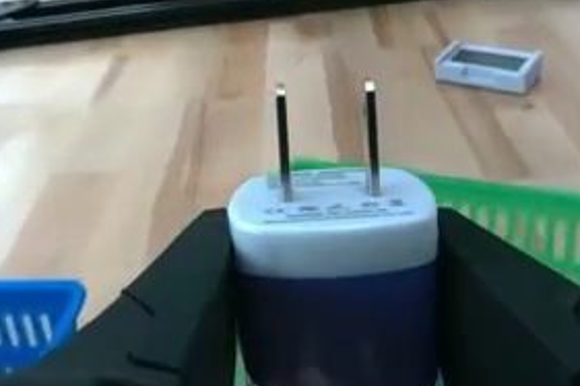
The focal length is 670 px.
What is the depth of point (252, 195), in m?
0.10
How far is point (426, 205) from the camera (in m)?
0.09
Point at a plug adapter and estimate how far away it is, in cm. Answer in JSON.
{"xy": [331, 287], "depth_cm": 8.1}
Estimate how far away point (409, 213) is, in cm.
8.4
